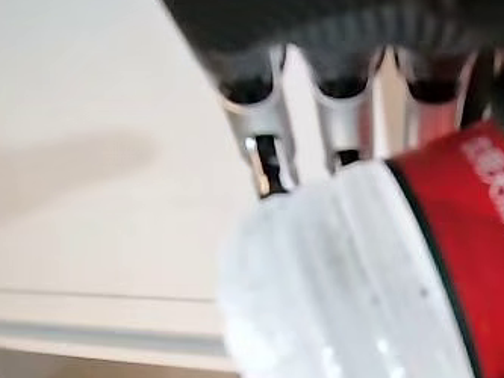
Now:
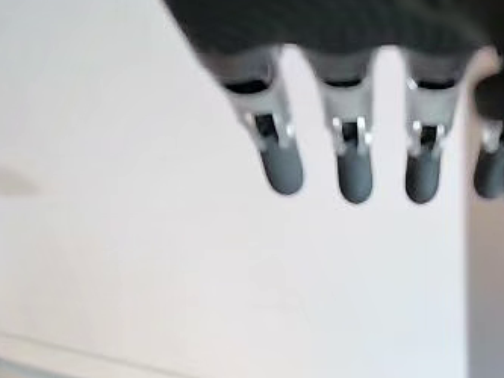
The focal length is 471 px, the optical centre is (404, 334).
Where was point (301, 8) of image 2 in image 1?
on the gripper
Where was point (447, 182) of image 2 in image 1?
hidden
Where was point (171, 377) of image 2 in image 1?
[113, 301]
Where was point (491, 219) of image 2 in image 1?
hidden
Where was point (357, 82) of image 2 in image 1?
on the gripper
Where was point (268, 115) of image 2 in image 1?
on the gripper
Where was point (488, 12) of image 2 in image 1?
on the gripper
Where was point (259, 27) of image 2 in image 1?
on the gripper
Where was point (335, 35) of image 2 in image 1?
on the gripper
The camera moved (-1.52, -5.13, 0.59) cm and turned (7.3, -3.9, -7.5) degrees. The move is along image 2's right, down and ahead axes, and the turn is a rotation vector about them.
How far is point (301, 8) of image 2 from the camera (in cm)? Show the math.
Same point in image 1: it moves with the camera, so can't triangulate
Estimated depth ≈ 6.6 cm
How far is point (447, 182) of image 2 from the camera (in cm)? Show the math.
Same point in image 1: hidden, so can't triangulate
Estimated depth ≈ 29.0 cm
